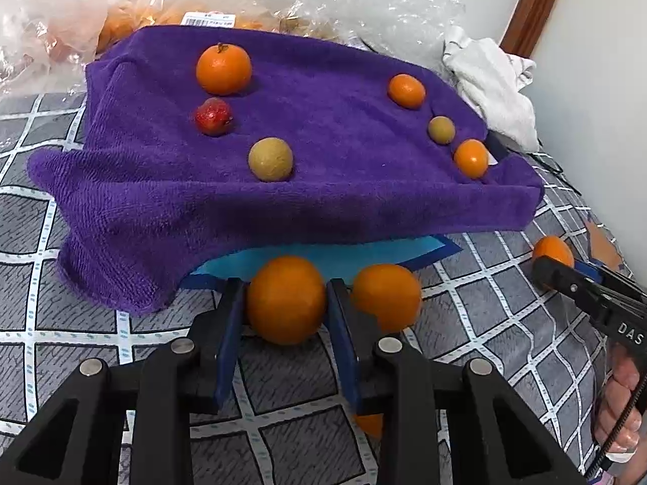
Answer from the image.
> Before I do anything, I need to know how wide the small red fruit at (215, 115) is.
~2.3 centimetres
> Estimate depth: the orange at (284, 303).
~10.5 centimetres
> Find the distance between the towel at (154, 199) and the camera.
~10.0 centimetres
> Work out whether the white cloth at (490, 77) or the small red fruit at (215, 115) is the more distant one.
the white cloth
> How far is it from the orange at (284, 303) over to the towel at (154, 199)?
~5.8 centimetres
